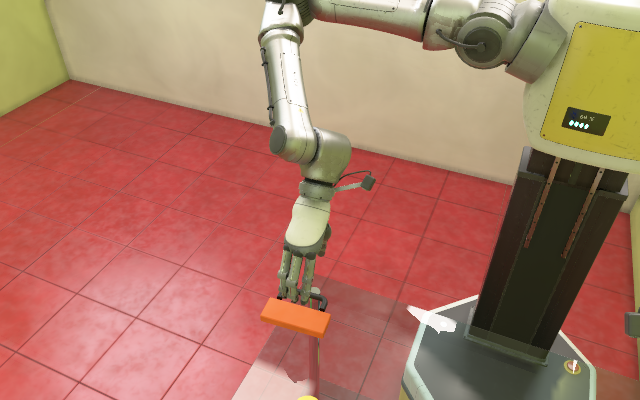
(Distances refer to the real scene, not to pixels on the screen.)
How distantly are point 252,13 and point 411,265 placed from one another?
1.541 m

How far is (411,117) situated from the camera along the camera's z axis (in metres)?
2.628

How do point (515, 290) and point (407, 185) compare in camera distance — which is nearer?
point (515, 290)

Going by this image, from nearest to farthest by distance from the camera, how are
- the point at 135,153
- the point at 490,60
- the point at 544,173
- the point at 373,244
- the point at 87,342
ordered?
the point at 490,60 → the point at 544,173 → the point at 87,342 → the point at 373,244 → the point at 135,153

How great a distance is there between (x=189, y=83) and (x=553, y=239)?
246.2 centimetres

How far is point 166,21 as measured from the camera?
114.51 inches

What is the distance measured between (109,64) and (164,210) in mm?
1407

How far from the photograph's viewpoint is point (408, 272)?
7.057ft

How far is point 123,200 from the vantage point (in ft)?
8.247

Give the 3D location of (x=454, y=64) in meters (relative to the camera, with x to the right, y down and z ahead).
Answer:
(0.632, -0.637, 2.372)

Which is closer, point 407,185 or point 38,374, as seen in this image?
point 38,374

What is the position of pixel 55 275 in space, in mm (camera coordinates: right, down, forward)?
(-1115, 318, 2127)

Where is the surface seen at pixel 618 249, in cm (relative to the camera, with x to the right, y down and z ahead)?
(134.0, 22.2, 226.5)

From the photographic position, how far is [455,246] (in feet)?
7.461

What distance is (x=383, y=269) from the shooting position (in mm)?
2164

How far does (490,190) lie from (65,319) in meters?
2.032

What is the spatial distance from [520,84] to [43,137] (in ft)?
8.609

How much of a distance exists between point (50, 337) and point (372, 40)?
1900 millimetres

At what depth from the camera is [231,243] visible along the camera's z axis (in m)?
2.282

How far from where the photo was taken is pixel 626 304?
2024mm

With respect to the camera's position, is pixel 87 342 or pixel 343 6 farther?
pixel 87 342

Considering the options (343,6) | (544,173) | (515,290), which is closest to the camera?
(343,6)

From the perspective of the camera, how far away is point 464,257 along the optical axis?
2.221 metres
